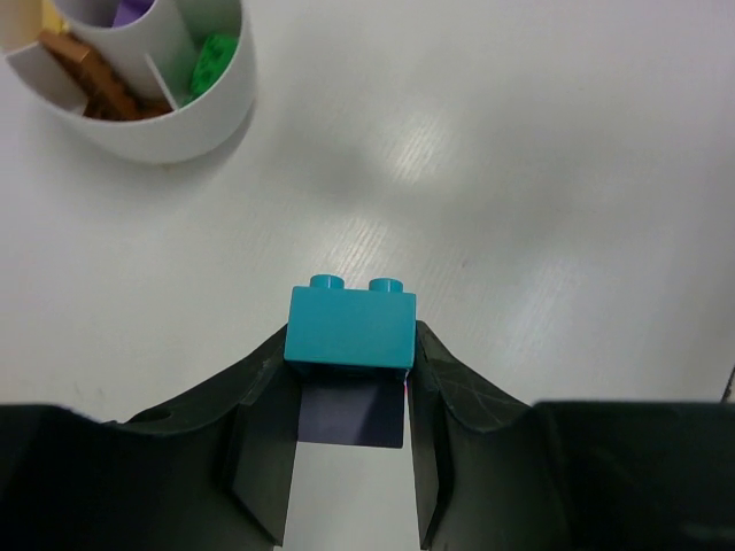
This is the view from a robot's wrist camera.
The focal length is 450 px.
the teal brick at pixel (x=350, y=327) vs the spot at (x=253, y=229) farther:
The spot at (x=253, y=229).
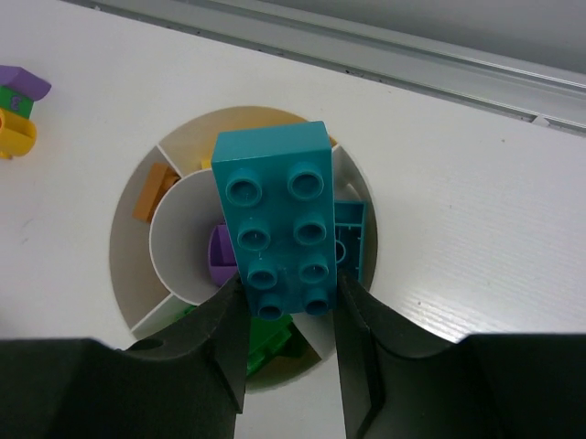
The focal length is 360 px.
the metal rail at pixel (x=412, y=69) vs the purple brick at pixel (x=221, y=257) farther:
The metal rail.
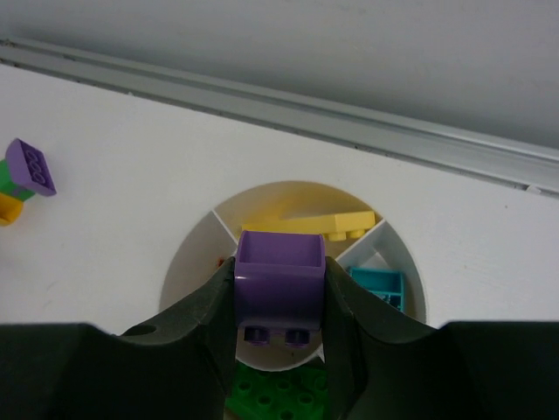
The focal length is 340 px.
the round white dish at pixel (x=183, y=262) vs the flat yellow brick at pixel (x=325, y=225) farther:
The round white dish.
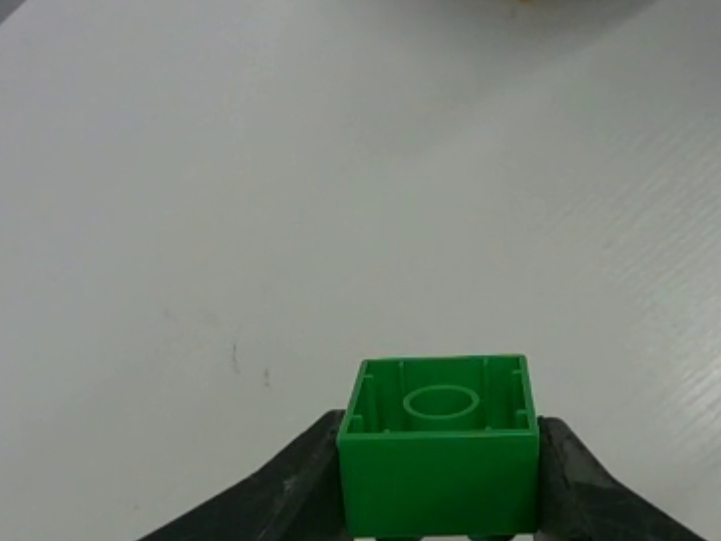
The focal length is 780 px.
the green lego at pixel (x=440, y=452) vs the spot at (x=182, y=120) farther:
The spot at (x=182, y=120).
